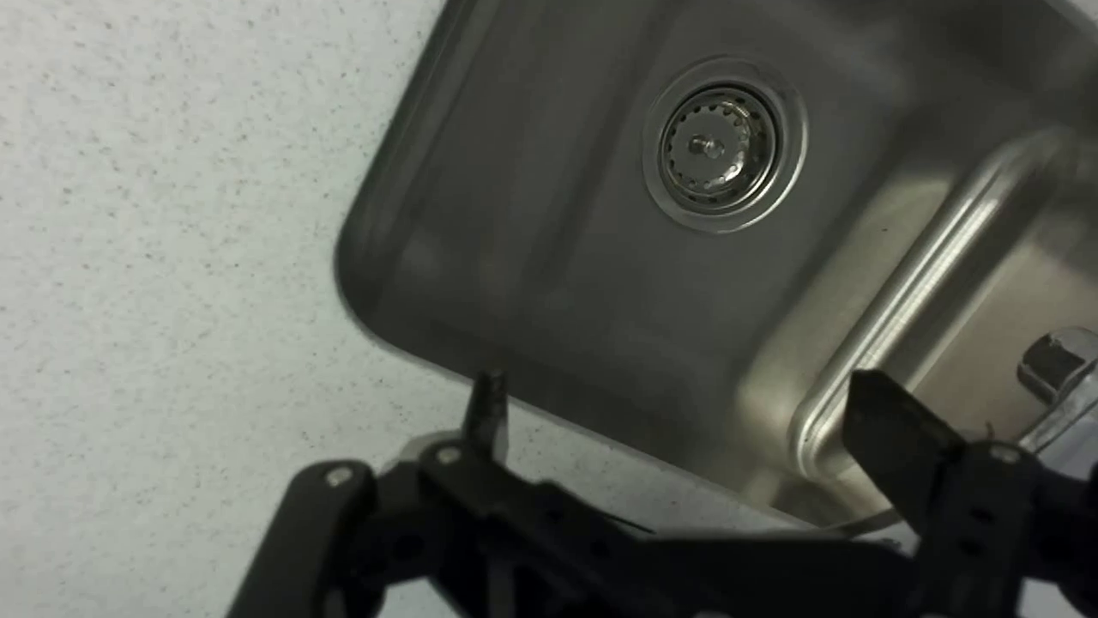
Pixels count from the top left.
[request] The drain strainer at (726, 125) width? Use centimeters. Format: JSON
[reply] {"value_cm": 11.7}
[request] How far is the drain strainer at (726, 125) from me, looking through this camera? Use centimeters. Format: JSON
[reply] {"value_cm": 43.4}
